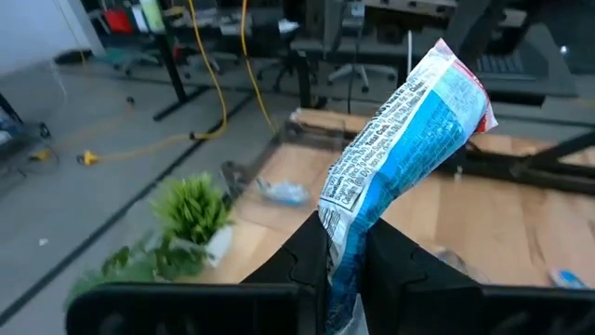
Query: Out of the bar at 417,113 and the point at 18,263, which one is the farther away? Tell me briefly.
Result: The point at 18,263 sits farther back.
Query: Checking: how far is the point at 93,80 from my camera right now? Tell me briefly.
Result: About 3.86 meters.
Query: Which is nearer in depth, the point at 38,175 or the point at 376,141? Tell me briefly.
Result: The point at 376,141 is nearer.
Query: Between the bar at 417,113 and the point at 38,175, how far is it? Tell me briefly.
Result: It's about 2.98 meters.
